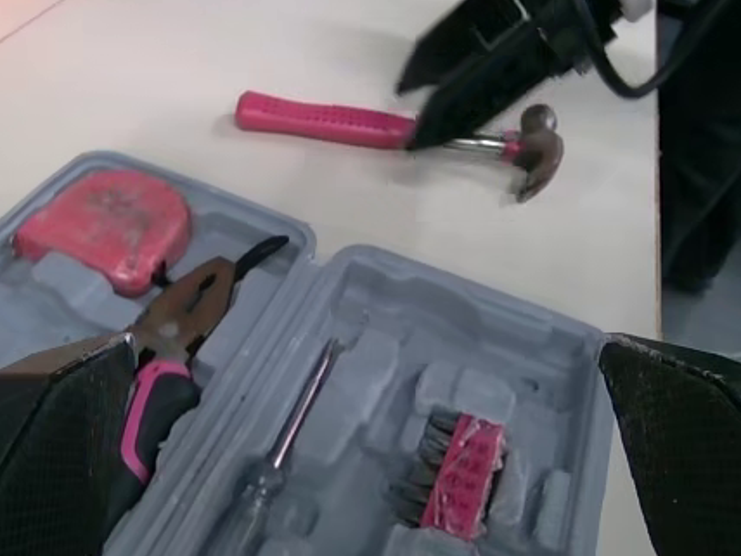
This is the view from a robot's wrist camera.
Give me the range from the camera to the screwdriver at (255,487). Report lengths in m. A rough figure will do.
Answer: Estimated at 0.22 meters.
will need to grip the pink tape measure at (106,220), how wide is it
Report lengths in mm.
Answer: Something like 62 millimeters.
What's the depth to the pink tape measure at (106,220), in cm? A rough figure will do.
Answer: Depth: 28 centimeters.
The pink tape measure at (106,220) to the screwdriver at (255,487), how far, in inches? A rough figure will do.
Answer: I get 5 inches.
